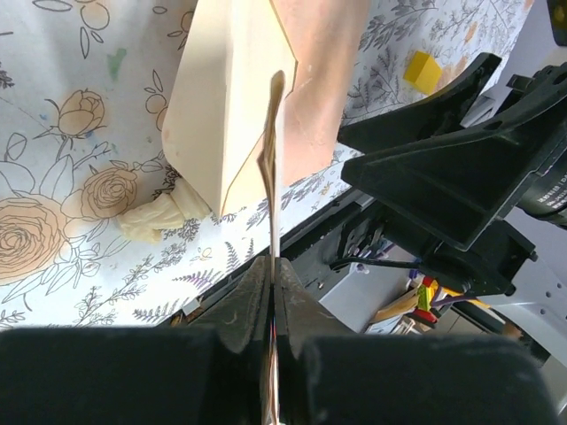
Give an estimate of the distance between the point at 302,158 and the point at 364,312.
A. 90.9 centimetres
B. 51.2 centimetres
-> B.
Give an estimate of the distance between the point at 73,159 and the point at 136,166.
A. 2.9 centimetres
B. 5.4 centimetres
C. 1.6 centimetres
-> A.
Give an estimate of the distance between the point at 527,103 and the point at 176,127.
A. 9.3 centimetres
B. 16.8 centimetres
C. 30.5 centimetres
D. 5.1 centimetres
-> B.
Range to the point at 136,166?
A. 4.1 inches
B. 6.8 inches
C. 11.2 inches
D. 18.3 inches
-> B.
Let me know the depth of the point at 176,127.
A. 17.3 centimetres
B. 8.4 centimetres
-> A.
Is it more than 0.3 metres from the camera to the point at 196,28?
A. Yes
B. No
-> B.
